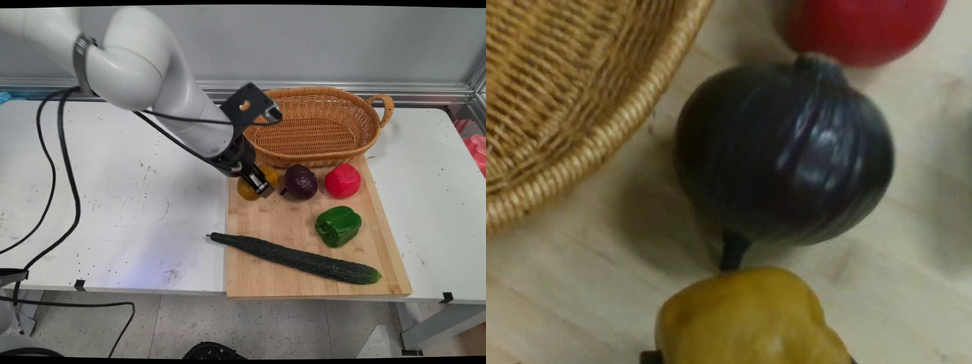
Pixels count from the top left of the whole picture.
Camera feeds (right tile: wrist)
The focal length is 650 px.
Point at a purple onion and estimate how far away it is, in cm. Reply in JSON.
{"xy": [786, 152], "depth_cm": 22.1}
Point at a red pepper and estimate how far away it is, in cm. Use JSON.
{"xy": [859, 28], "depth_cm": 27.1}
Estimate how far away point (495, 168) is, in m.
0.291
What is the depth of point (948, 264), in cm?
28.7
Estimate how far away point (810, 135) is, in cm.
22.1
